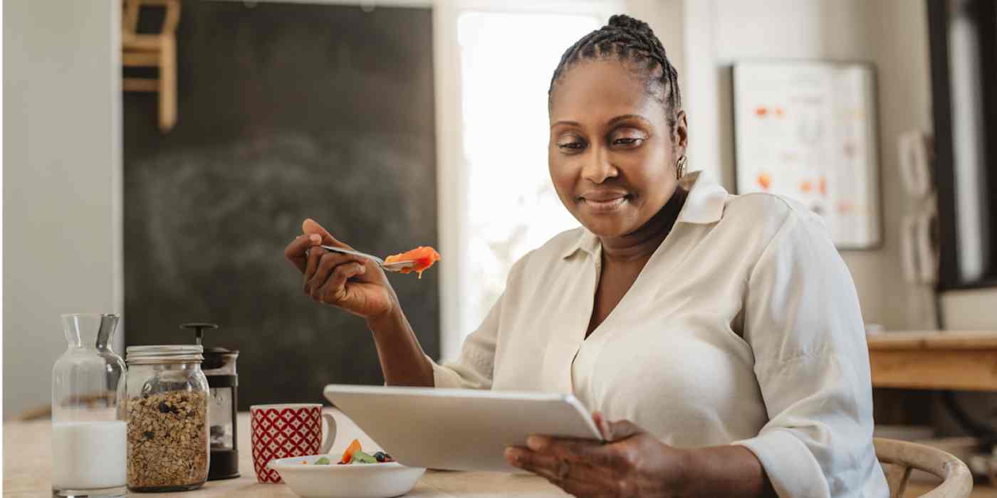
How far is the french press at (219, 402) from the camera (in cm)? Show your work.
Edges: (206, 322), (233, 478)
True size ≈ 18.3 cm
Apparent size = √((233 − 206)² + (478 − 322)²) = 158 px
Focal length ≈ 1030 px
Distance = focal length × true size / apparent size = 1030 × 18.3 / 158 = 119.3 cm
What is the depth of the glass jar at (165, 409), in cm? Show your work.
Edges: (165, 345), (165, 491)
True size ≈ 14.9 cm
Apparent size = 491 − 345 = 146 px
Distance = focal length × true size / apparent size = 1030 × 14.9 / 146 = 105.1 cm
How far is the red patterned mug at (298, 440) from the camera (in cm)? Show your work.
Edges: (250, 434), (337, 434)
True size ≈ 9.8 cm
Apparent size = 337 − 250 = 87 px
Distance = focal length × true size / apparent size = 1030 × 9.8 / 87 = 116.0 cm
